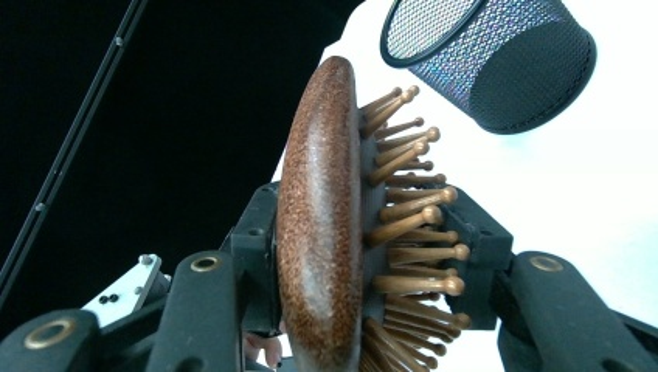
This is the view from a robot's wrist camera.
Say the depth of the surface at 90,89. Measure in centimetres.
~101.6 centimetres

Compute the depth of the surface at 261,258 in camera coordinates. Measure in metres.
~0.074 metres

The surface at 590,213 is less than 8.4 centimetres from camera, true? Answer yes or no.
no

